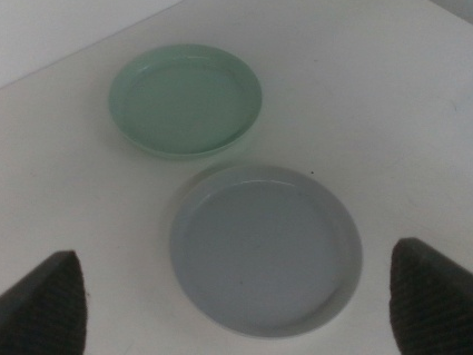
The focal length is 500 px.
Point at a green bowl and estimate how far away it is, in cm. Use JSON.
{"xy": [186, 99], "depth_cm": 66.6}
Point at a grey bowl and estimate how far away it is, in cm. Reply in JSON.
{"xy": [265, 246], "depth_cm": 52.0}
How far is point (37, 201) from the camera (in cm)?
55.6
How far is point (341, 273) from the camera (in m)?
0.496
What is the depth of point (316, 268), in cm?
50.3
